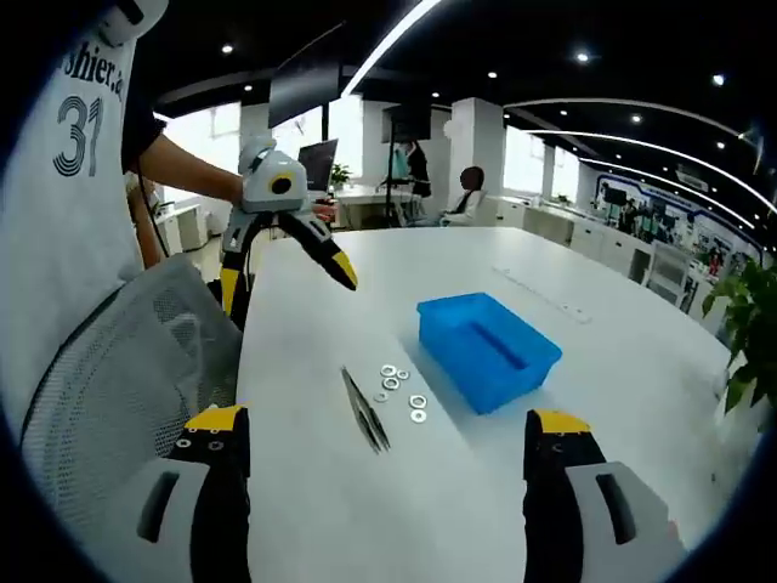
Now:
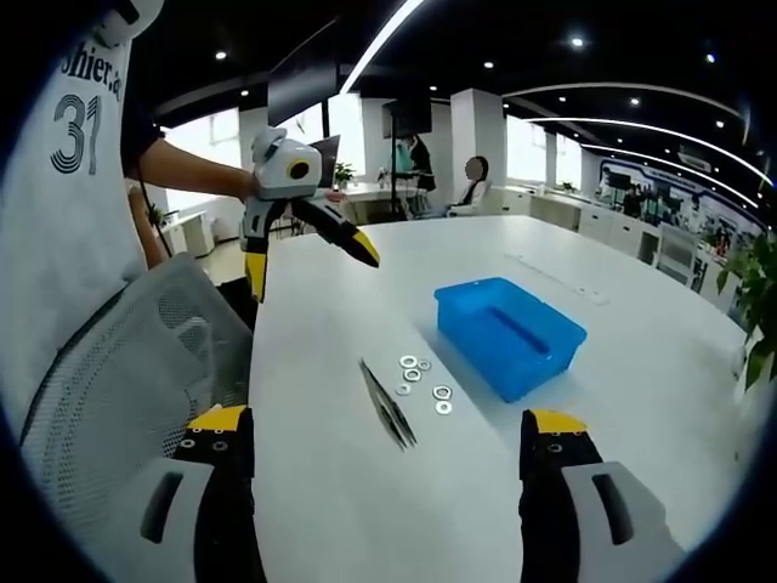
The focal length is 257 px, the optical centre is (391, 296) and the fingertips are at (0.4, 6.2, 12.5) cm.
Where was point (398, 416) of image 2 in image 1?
[374, 421]
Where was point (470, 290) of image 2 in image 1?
[453, 305]
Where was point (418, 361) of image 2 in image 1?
[397, 370]
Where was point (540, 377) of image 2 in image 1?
[514, 392]
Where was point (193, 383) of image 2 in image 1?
[182, 377]
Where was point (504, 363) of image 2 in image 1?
[480, 377]
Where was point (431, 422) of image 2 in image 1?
[406, 429]
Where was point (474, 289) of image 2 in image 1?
[456, 304]
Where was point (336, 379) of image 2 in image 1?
[320, 386]
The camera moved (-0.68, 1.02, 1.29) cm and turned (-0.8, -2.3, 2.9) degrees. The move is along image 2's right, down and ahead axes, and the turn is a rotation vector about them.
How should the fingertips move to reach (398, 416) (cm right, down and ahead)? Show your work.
In image 1: (374, 421)
Lens distortion: small
With the camera's turn undone = (374, 421) rotated by (0.8, 2.3, -2.9) degrees = (391, 417)
Parallax in x = 391 - 398 = -7 px, too small to triangulate
Depth by eye ≈ 22.1 cm
Right of the camera ≈ 0.6 cm
Down from the camera ≈ 11.1 cm
Offset = (right, down, depth) - fingertips = (0.6, 11.1, 22.1) - (0.4, 6.2, 12.5) = (0.2, 4.9, 9.6) cm
Between the fingers? no
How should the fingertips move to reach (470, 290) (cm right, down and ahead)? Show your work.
In image 1: (453, 305)
Lens distortion: small
With the camera's turn undone = (453, 305) rotated by (0.8, 2.3, -2.9) degrees = (464, 298)
Parallax in y = 298 - 290 = 8 px, too small to triangulate
Depth by eye ≈ 34.5 cm
Right of the camera ≈ 10.9 cm
Down from the camera ≈ -0.8 cm
Offset = (right, down, depth) - fingertips = (10.9, -0.8, 34.5) - (0.4, 6.2, 12.5) = (10.5, -7.0, 22.0) cm
Between the fingers? no
